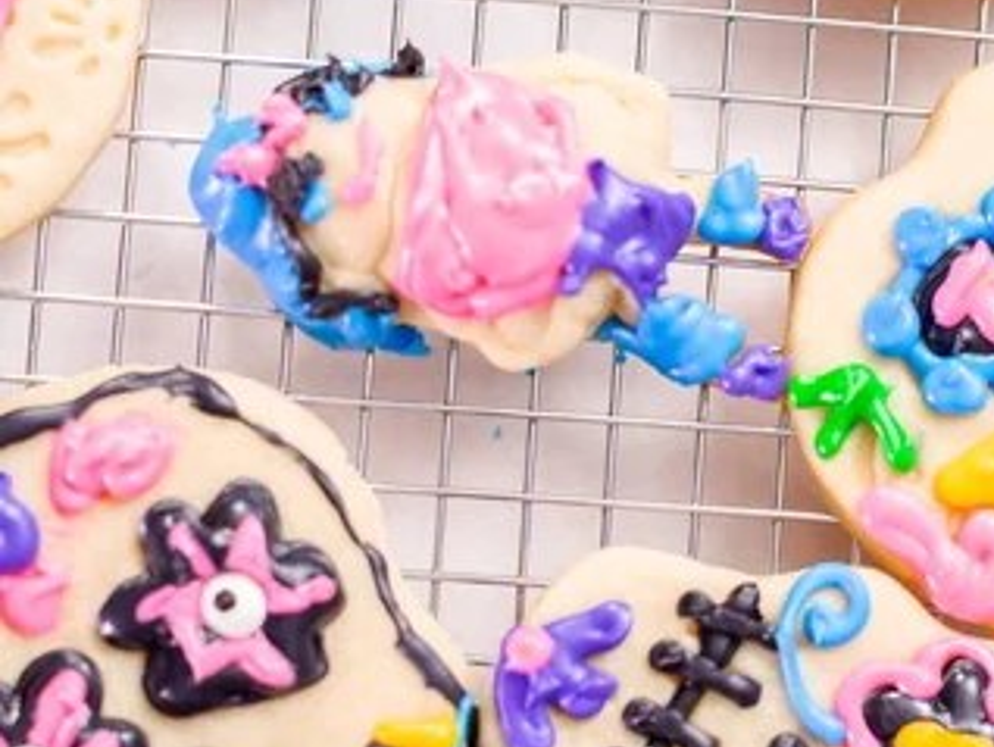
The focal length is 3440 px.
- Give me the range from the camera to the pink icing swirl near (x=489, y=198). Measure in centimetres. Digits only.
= 41.3
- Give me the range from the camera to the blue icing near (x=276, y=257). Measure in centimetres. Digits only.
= 41.5
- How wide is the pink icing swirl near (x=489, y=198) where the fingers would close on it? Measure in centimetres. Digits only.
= 2.1
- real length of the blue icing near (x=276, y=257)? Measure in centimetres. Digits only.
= 3.6
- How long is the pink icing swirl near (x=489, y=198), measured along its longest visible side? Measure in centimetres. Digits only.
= 2.9
